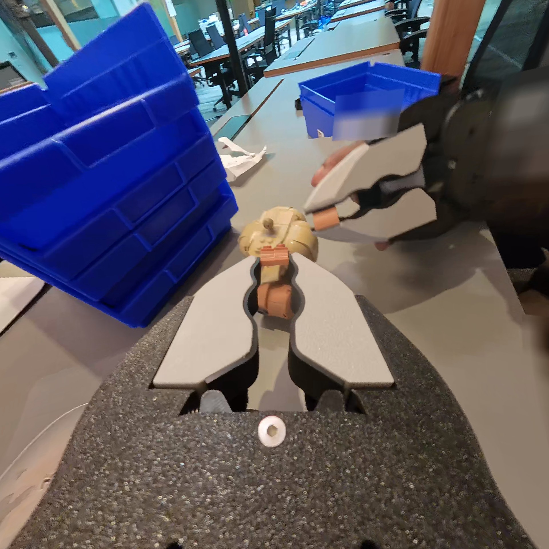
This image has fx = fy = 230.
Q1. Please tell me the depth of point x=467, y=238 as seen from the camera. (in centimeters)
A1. 25.2

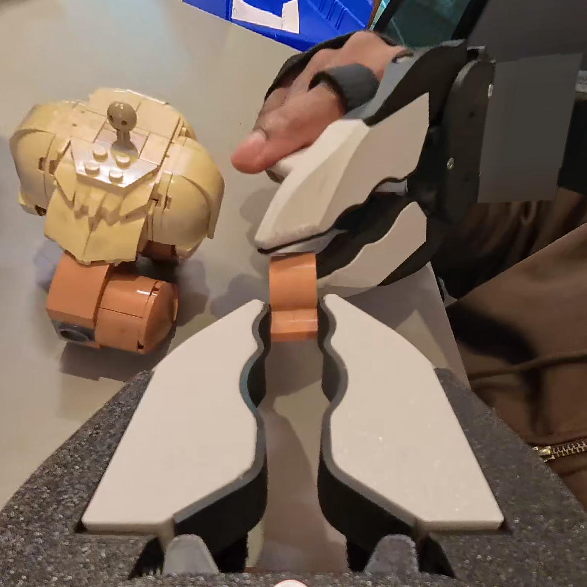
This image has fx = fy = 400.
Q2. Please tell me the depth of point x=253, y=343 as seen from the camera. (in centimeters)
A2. 10.3

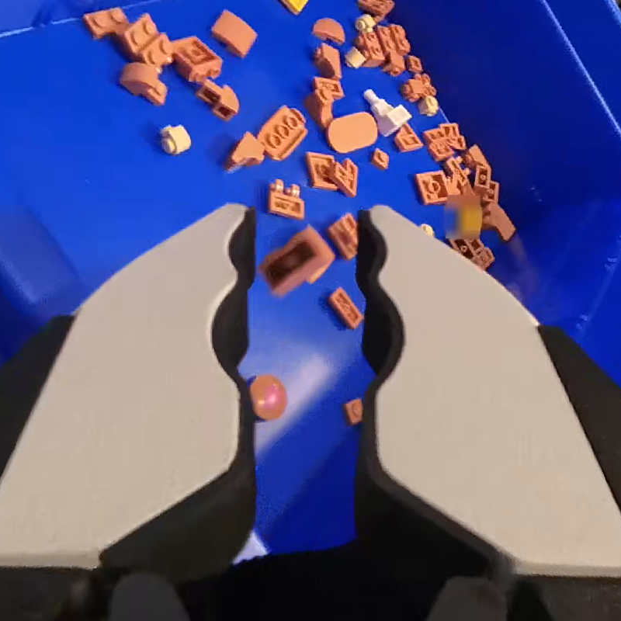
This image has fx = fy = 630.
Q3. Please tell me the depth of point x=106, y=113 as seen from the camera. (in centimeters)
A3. 21.3

